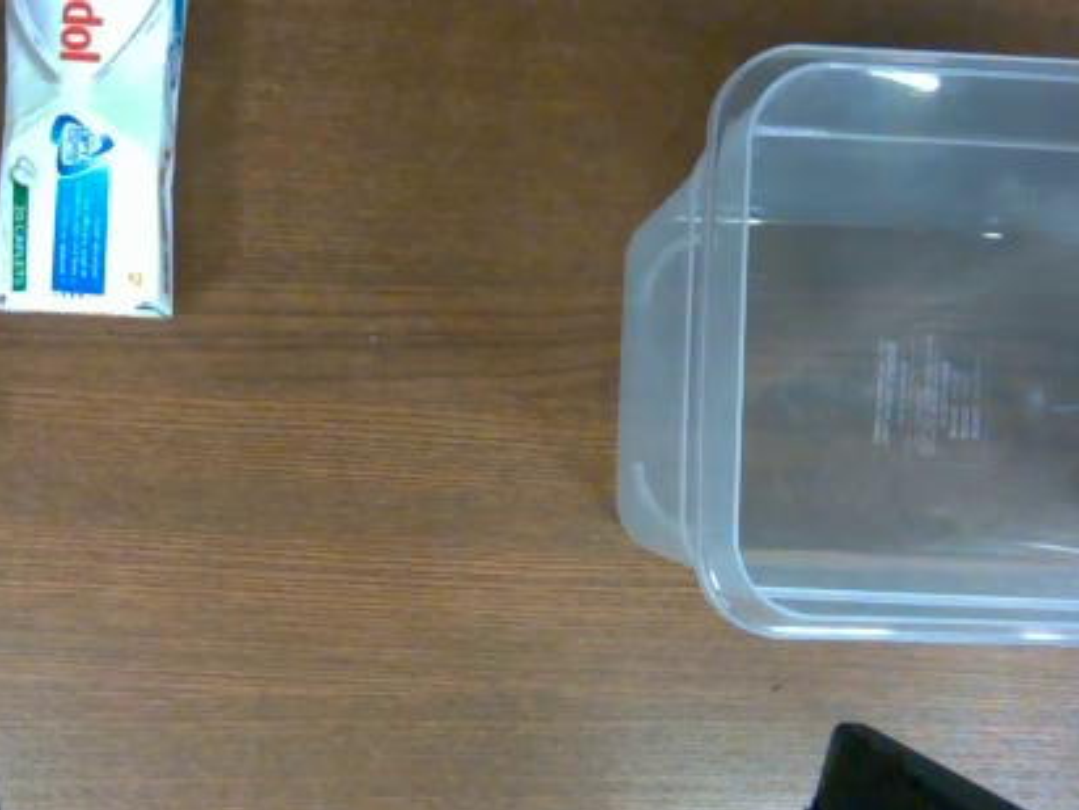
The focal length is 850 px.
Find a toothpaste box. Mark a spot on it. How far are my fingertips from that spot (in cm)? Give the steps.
Where the fingertips would meet: pixel (406, 776), depth: about 9.5 cm
Toothpaste box: pixel (82, 245), depth: about 24.1 cm
Ahead = object depth - fingertip depth = 24.1 - 9.5 = 14.6 cm
Right of the fingertips: about -9.4 cm
Down from the fingertips: about -9.9 cm
Total distance = sqrt(ahead^2 + right^2 + down^2) = sqrt(14.6^2 + (-9.4)^2 + (-9.9)^2) = 20.0 cm
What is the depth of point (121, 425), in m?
0.28
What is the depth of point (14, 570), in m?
0.27
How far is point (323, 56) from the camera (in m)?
0.28
